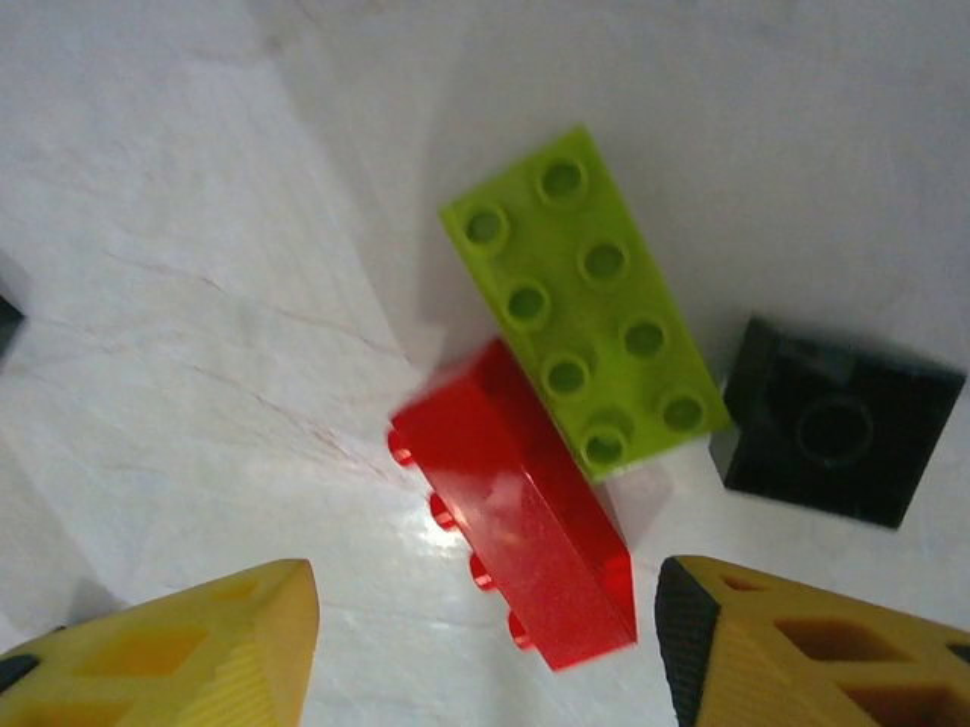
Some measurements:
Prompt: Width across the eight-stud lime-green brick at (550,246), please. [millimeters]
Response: 31 millimeters

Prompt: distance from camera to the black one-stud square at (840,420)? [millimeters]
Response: 107 millimeters

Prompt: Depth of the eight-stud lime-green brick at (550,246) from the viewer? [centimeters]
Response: 11.1 centimeters

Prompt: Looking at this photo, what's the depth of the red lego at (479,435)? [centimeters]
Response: 11.4 centimeters

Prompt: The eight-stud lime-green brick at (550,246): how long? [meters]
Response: 0.061 meters

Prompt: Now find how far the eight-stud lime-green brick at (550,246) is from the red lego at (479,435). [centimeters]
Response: 3.8 centimeters

